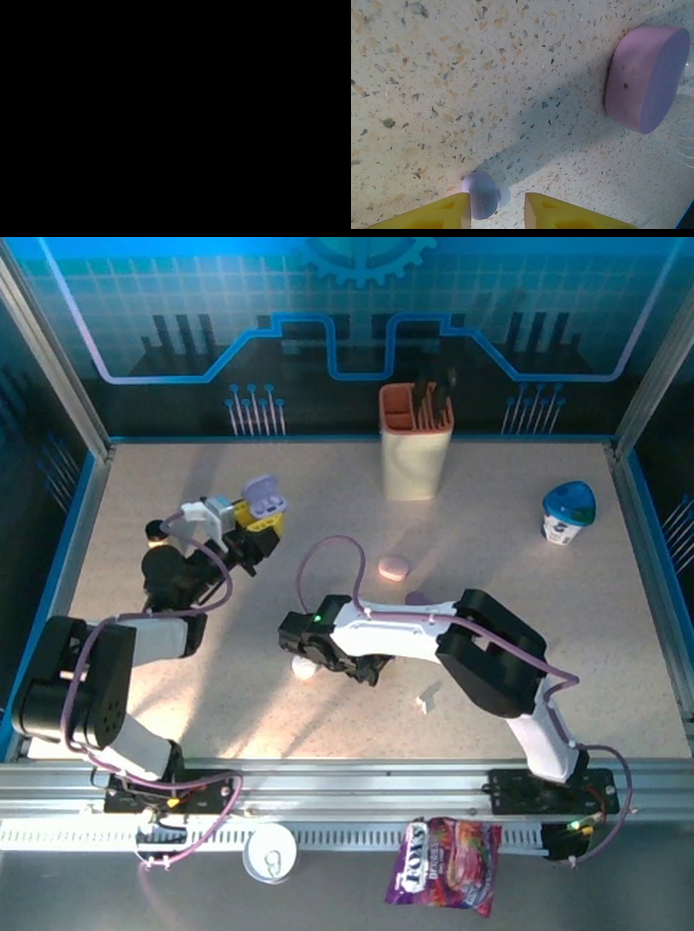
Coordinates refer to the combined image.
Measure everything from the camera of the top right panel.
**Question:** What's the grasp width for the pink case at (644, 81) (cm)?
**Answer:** roughly 4.0 centimeters

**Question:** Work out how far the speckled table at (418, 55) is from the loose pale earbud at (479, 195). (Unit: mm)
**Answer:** I get 59 millimeters.

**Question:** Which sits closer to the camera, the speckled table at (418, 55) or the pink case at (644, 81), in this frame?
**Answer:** Closer: the speckled table

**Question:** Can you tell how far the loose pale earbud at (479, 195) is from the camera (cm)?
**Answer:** Estimated at 10.0 centimeters.

